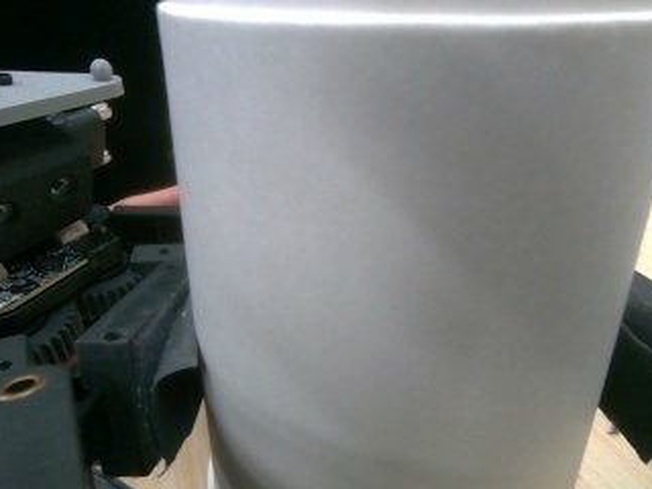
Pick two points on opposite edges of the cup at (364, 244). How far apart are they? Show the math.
Physical size ≈ 5.8 cm
Opposite edges: (186, 244), (638, 244)
Apparent size = 638 − 186 = 452 px
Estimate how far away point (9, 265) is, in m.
0.136
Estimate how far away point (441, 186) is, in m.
0.042
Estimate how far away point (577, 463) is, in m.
0.071
